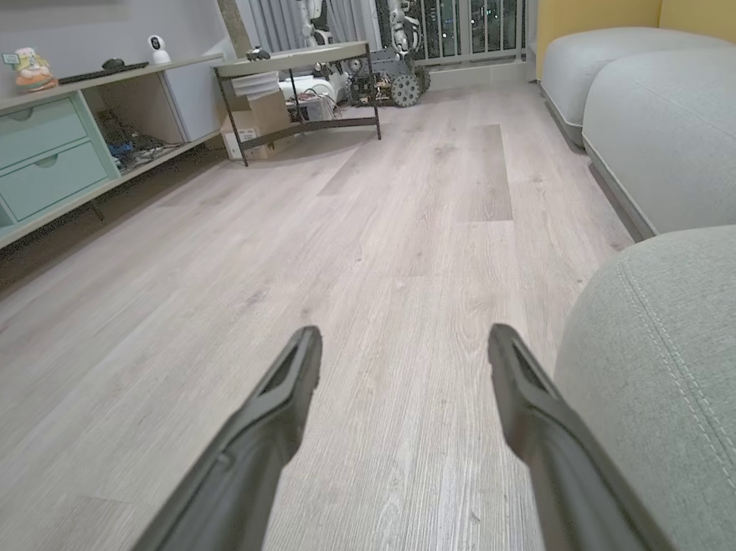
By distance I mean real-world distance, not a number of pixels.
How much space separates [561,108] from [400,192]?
2.739 ft

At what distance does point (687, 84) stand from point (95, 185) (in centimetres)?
186.4

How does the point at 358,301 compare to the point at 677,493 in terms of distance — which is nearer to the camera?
the point at 677,493

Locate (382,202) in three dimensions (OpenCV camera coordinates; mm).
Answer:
(54, -260, 1503)

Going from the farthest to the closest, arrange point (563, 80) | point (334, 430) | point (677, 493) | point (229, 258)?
point (563, 80) → point (229, 258) → point (334, 430) → point (677, 493)

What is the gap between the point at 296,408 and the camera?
0.098 metres

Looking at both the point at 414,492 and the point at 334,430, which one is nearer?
the point at 414,492

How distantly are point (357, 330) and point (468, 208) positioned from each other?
2.144 ft

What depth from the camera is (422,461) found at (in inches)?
24.31

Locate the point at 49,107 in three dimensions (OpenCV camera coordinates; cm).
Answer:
(-105.6, -56.1, 144.7)

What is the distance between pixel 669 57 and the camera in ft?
3.596

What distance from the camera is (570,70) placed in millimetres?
1594

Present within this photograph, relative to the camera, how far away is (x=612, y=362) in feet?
1.057

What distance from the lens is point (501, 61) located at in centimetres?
341.1

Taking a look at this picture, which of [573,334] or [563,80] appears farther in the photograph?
[563,80]

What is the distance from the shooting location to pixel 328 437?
685mm

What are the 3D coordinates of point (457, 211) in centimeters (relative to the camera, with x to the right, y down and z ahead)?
(29.1, -20.4, 133.4)

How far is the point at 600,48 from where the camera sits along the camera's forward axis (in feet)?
4.965

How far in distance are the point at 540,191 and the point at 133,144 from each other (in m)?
1.763

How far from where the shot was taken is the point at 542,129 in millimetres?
1987

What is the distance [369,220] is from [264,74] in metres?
1.354

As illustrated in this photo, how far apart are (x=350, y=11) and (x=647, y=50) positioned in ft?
8.593

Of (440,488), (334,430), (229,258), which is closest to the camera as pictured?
(440,488)
